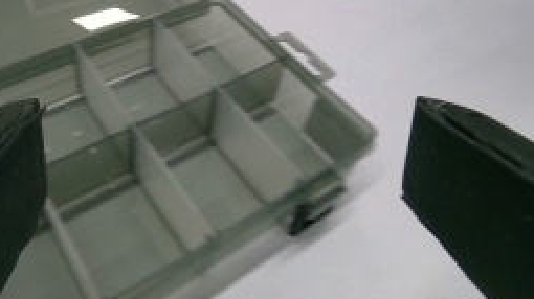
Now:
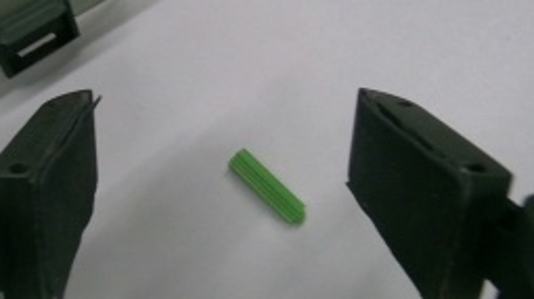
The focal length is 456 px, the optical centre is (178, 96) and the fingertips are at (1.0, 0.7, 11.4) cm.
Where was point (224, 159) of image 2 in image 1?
out of view
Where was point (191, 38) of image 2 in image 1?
[398, 217]
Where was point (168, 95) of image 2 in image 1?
[392, 257]
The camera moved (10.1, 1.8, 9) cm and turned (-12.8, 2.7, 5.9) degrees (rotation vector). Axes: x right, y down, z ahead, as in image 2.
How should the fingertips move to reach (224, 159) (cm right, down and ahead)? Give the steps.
In image 1: out of view, so can't triangulate
Depth by eye ≈ 13.5 cm
Right of the camera = (x - centre x) * depth / focal length = (224 - 178) * 13.5 / 456 = 1.4 cm
Down from the camera = (y - centre y) * depth / focal length = (159 - 96) * 13.5 / 456 = 1.9 cm
From the fingertips = (right, down, depth) - fingertips = (1.4, 1.9, 13.5) - (1.0, 0.7, 11.4) = (0.4, 1.2, 2.1) cm
Between the fingers? no
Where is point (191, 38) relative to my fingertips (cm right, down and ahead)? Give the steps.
In image 1: (398, 217)
Lens distortion: small
Without the rotation = (398, 217) rotated by (12.8, -2.7, -5.9) degrees = (372, 90)
Shift in x = 372 - 191 = 181 px
Pixels from centre = 372 - 178 = 194 px
Depth = (focal length * move right - pixels from centre * move ahead) / shift = (456 * 10.1 - 194 * 9) / 181 = (4605.6 - 1746) / 181 = 2859.6 / 181 = 15.8 cm
Right of the camera = (x - centre x) * depth / focal length = (191 - 178) * 15.8 / 456 = 0.5 cm
Down from the camera = (y - centre y) * depth / focal length = (38 - 96) * 15.8 / 456 = -2.0 cm
From the fingertips = (right, down, depth) - fingertips = (0.5, -2.0, 15.8) - (1.0, 0.7, 11.4) = (-0.5, -2.7, 4.4) cm
Between the fingers? no
